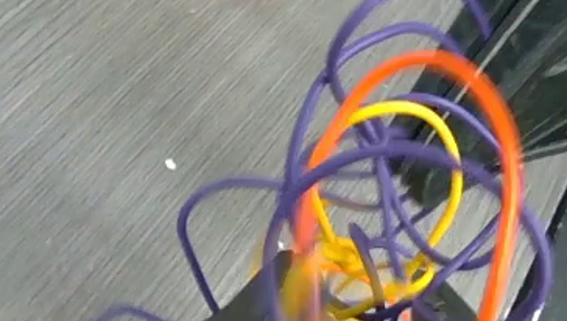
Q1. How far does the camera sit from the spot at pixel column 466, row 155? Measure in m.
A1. 0.133 m

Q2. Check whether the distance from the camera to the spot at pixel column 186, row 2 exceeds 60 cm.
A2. No

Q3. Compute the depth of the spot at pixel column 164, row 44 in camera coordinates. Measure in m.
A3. 0.332 m

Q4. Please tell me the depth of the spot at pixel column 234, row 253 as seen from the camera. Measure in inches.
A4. 12.2 in

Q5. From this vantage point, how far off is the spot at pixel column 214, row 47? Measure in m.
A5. 0.342 m

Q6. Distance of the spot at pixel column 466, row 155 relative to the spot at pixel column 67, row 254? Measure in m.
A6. 0.196 m

